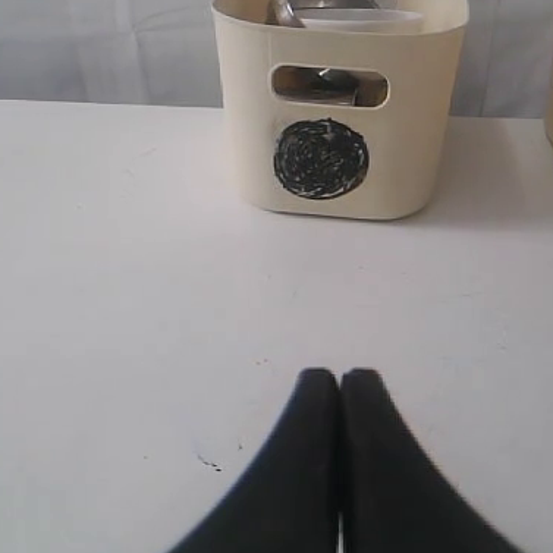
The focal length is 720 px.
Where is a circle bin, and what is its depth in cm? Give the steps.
Pixel: (342, 159)
Endpoints: (221, 78), (450, 92)
Apparent span = √((450 − 221)² + (92 − 78)²) = 229 px
Physical span ≈ 15.6 cm
Depth = focal length × physical span ÷ apparent span = 720 × 15.6 ÷ 229 = 49.0 cm
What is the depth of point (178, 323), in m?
0.426
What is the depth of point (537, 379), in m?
0.396
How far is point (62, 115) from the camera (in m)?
0.688
